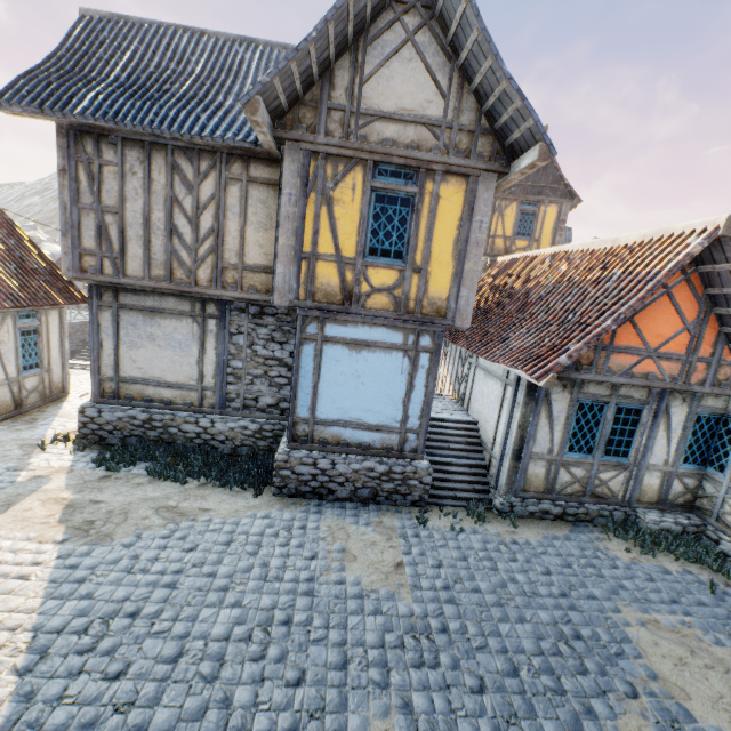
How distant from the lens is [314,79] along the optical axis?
6.31m

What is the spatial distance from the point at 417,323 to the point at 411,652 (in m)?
5.33

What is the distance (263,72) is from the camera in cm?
830

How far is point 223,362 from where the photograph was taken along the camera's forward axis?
894cm

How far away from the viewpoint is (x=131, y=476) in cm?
786

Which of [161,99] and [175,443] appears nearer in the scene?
[161,99]

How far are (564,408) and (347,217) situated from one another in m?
6.01

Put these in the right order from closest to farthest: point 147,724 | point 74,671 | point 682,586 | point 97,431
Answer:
point 147,724 → point 74,671 → point 682,586 → point 97,431

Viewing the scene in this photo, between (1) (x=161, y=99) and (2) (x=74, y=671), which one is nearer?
(2) (x=74, y=671)

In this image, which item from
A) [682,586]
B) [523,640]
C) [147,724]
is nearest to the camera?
[147,724]

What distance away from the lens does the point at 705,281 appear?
6832 mm

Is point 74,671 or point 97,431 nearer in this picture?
point 74,671

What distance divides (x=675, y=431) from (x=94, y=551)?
37.6 feet

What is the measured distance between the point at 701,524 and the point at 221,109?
13.7 meters

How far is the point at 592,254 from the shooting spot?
28.6ft

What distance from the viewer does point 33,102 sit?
677 cm

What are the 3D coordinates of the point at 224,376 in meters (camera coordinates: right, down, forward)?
(-3.48, 0.27, 9.01)

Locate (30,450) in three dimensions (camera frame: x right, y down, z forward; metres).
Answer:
(-7.69, 1.95, 8.38)

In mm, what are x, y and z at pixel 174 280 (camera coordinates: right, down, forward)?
(-4161, -1851, 7949)

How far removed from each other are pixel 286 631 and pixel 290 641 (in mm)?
163

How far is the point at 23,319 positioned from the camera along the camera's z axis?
9883 millimetres

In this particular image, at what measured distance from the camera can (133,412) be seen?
351 inches

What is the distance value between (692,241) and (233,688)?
927cm
